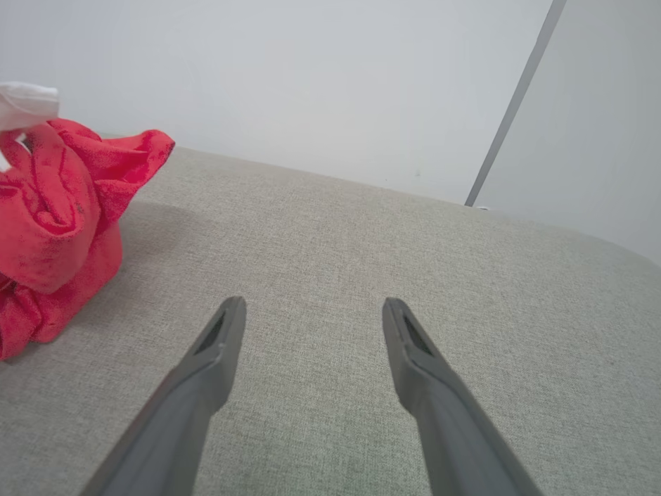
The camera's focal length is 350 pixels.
the spot at (293, 324) depth from viewpoint = 214 millimeters
farther item, the spot at (459, 19) vs the bunched garment = the spot at (459, 19)
